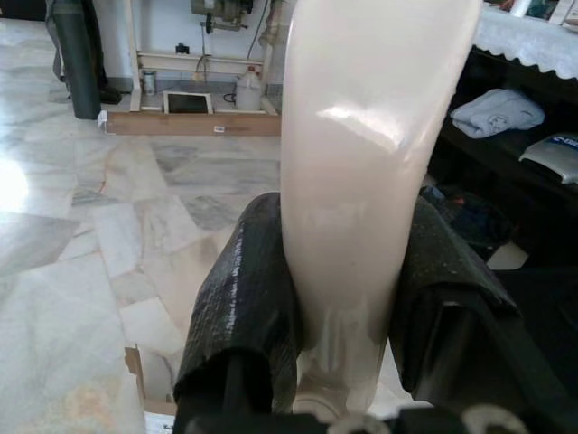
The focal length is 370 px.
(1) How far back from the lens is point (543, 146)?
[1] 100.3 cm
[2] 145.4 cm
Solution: [1]
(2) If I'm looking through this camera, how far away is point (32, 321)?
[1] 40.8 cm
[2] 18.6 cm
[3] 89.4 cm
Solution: [3]
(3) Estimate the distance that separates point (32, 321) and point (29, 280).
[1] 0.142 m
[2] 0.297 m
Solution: [1]
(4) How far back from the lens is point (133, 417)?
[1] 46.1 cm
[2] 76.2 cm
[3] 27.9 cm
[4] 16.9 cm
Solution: [2]
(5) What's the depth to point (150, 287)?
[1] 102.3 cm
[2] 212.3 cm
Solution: [1]
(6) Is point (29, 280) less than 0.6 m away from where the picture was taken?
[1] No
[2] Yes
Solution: [1]
